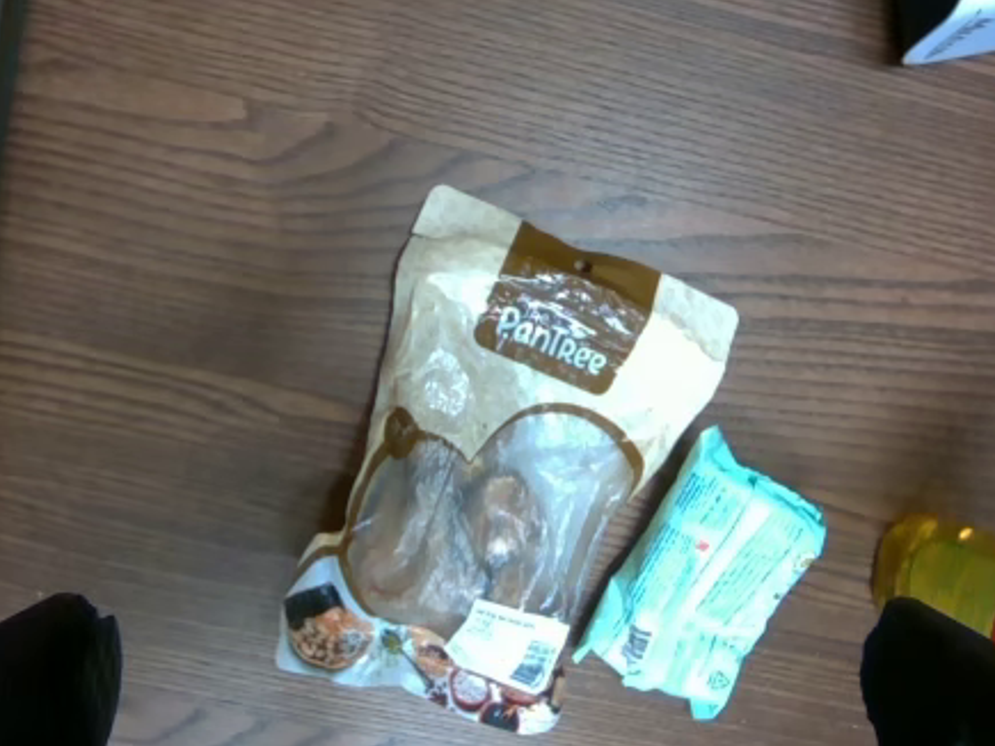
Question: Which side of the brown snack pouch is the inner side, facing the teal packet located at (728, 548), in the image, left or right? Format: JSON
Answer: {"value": "right"}

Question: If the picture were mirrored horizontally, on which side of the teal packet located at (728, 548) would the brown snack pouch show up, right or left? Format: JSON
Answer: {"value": "right"}

